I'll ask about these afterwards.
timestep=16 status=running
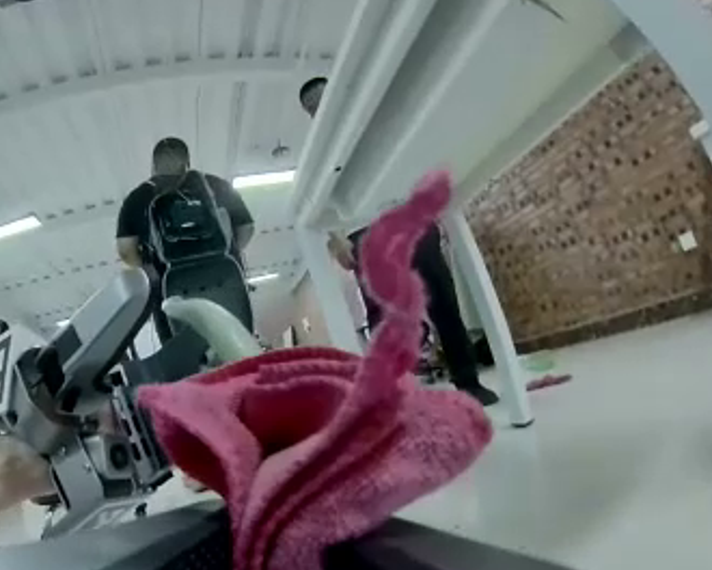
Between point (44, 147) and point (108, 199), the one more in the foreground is point (44, 147).
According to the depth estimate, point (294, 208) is 0.81 m from the camera.
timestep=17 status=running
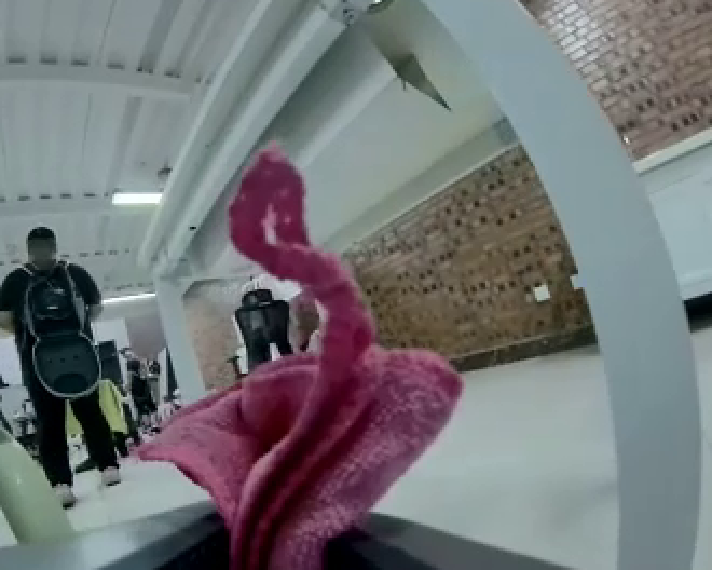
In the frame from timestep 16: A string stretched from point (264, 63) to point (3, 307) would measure 5.57 m.
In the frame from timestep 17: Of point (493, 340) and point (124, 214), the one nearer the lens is point (493, 340).
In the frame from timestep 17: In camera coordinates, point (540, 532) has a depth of 0.45 m.
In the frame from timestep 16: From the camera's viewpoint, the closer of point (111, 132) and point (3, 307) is point (111, 132).
